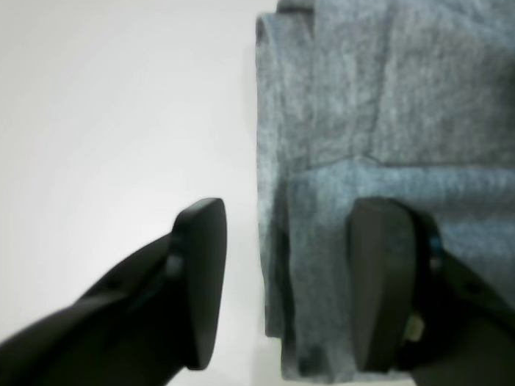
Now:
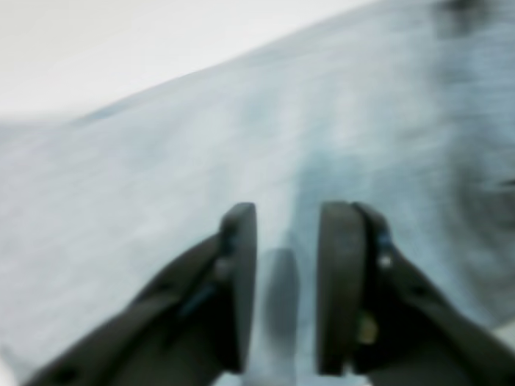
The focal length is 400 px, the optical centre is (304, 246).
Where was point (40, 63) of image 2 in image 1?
out of view
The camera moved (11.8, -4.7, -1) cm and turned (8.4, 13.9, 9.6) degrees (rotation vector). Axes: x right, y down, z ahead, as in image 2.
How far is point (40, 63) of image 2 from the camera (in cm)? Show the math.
In image 1: out of view, so can't triangulate
Depth ≈ 17.9 cm
